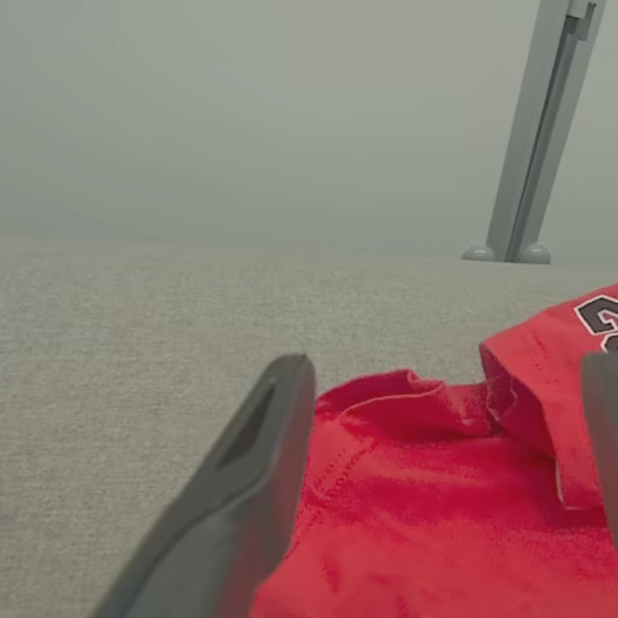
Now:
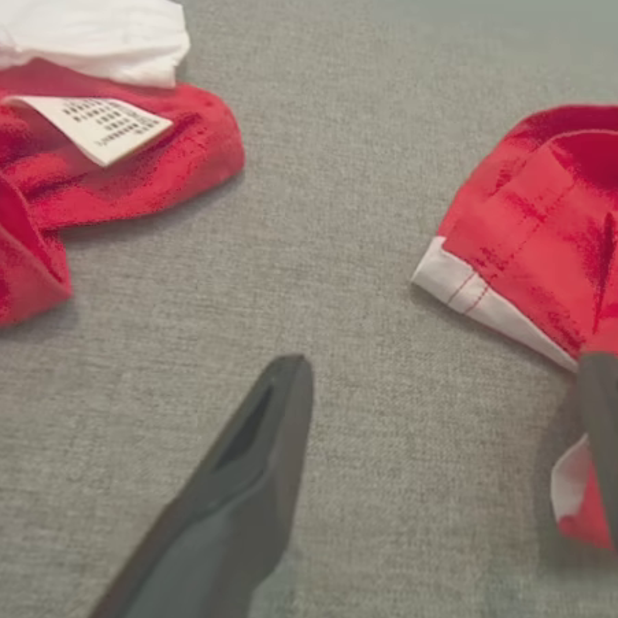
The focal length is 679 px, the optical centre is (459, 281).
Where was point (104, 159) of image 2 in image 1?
out of view
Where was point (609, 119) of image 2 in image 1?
[387, 389]
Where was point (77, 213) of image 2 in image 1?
out of view
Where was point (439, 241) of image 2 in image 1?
hidden
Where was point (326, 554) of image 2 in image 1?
out of view
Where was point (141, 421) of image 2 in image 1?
out of view
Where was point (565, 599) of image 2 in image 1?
out of view
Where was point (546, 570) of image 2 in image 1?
out of view
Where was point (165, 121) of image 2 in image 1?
out of view
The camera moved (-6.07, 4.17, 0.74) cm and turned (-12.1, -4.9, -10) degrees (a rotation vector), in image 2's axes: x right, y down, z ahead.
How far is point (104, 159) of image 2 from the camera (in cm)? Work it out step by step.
Match in image 1: out of view, so can't triangulate
Depth by eye ≈ 16.4 cm
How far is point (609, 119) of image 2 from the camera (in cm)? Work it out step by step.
Match in image 1: (387, 389)
Lens distortion: small
Without the rotation = (387, 389) rotated by (12.1, 4.9, 10) degrees = (441, 236)
Shift in x = 441 − 609 = -168 px
Pixels from centre = 441 − 459 = -18 px
Depth = (focal length × move right − pixels from centre × move ahead) / shift = (679 × (-6.07) − (-18) × 0.74) / (-168) = (-4121.53 − (-13.32)) / (-168) = -4108.21 / (-168) = 24.5 cm
